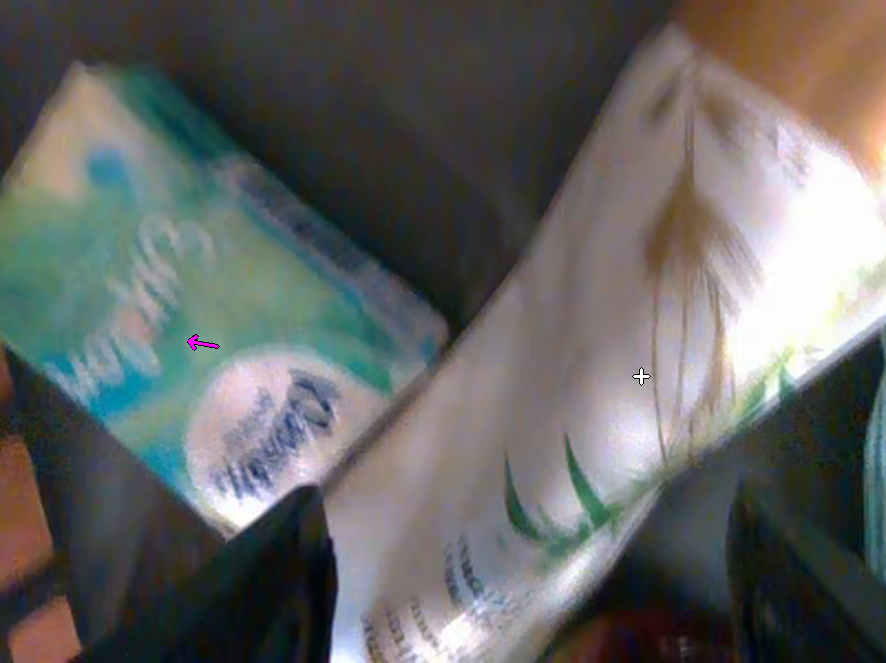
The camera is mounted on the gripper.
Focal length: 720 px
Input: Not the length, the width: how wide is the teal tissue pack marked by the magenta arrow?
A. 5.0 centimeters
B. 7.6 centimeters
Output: A
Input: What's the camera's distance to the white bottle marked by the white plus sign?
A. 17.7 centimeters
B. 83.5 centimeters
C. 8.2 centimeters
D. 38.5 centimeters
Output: C
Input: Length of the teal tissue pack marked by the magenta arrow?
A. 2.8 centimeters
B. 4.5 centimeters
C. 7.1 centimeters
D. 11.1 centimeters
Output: C
